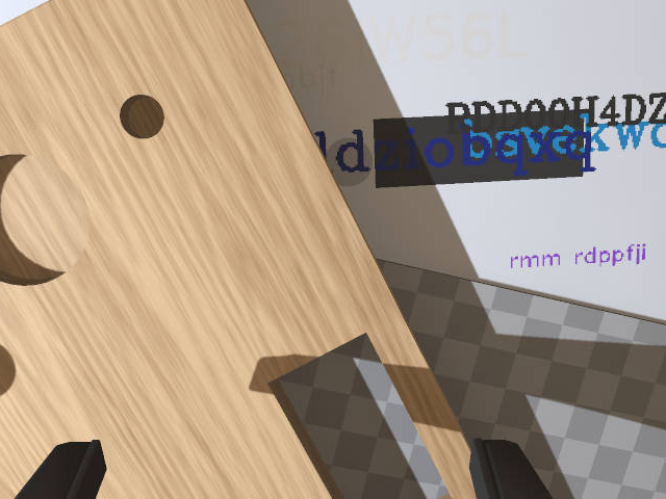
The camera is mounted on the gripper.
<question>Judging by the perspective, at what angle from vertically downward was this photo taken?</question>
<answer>11°.</answer>
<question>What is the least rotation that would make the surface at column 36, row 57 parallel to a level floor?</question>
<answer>0°.</answer>
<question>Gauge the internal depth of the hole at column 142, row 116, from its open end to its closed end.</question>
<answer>1.0cm.</answer>
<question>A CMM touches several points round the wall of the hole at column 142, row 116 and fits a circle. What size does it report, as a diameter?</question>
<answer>1.0cm.</answer>
